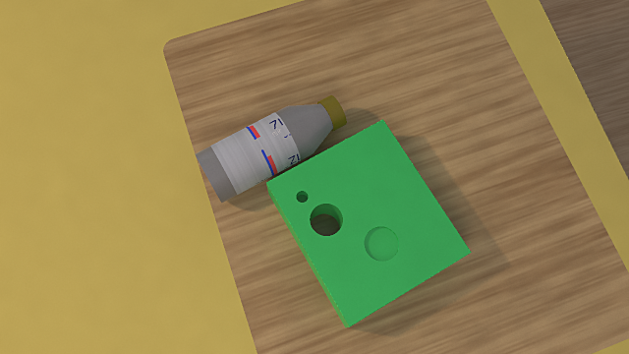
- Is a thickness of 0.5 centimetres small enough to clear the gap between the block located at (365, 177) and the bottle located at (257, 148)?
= Yes.
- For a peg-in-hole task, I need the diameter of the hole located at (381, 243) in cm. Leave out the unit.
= 2.8
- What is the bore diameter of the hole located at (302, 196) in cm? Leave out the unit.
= 1.0
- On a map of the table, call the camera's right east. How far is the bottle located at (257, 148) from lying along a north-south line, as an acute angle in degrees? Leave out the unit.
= 55
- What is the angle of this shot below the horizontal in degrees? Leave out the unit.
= 73
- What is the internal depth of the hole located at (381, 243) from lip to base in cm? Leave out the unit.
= 0.4
